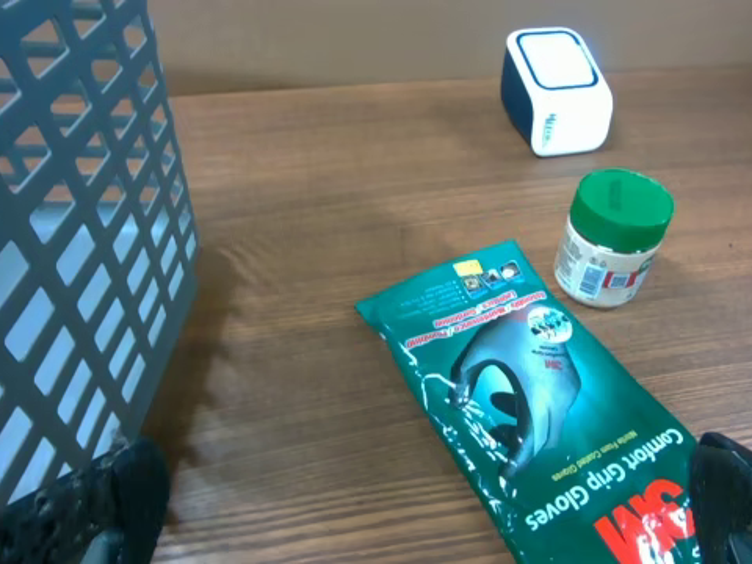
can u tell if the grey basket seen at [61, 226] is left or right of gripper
left
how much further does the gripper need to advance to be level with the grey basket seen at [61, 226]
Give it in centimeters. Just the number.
11.2
